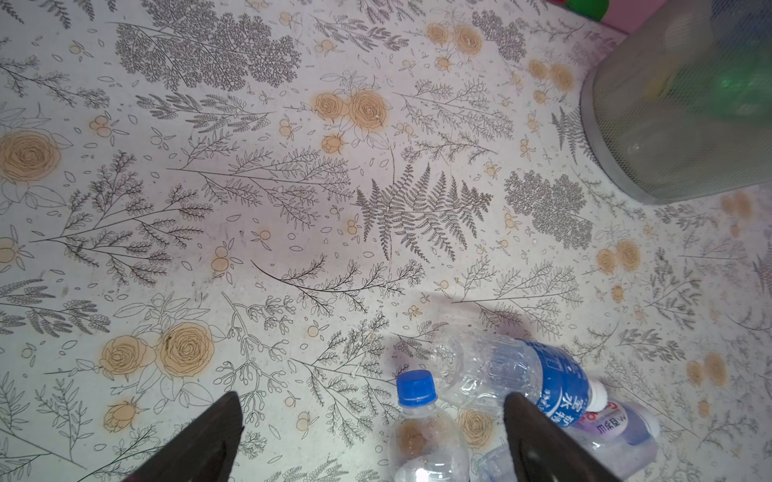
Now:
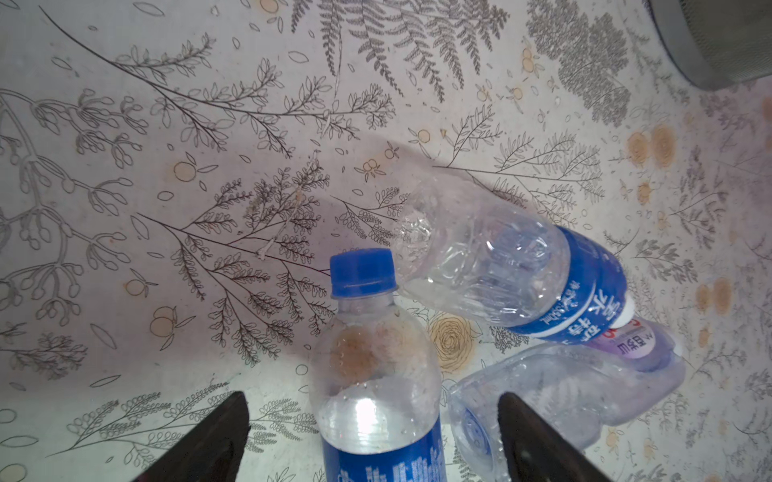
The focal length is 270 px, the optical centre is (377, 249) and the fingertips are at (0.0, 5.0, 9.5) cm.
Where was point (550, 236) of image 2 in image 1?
[527, 361]
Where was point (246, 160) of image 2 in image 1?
[343, 319]
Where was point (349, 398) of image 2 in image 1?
[411, 469]
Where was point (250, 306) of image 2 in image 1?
[348, 408]
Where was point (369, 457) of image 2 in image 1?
out of view
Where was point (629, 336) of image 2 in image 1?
[606, 418]
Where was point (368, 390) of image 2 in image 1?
[422, 463]
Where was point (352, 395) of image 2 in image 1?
[412, 466]
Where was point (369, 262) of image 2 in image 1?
[420, 384]
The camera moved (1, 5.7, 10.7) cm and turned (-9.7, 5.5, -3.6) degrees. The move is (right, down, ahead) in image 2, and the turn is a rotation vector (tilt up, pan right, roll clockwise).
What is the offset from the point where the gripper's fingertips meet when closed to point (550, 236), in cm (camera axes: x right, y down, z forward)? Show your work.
In image 1: (527, 361)
Lens distortion: small, but non-square pixels can throw off triangulation
Depth ≈ 13.4 cm
Right of the camera = (x − centre x) × depth / focal length = (550 − 377) × 13.4 / 270 = 8.6 cm
Down from the camera = (y − centre y) × depth / focal length = (236 − 249) × 13.4 / 270 = -0.6 cm
From the fingertips = (right, down, depth) − fingertips = (8.6, -0.6, 13.4) − (0.0, 5.0, 9.5) = (8.6, -5.6, 3.9) cm
Between the fingers? no
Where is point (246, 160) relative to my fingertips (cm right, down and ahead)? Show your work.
In image 1: (343, 319)
Lens distortion: small, but non-square pixels can throw off triangulation
Depth ≈ 13.8 cm
Right of the camera ≈ -6.6 cm
Down from the camera ≈ -4.3 cm
From the fingertips = (right, down, depth) − fingertips = (-6.6, -4.3, 13.8) − (0.0, 5.0, 9.5) = (-6.6, -9.3, 4.3) cm
Between the fingers? no
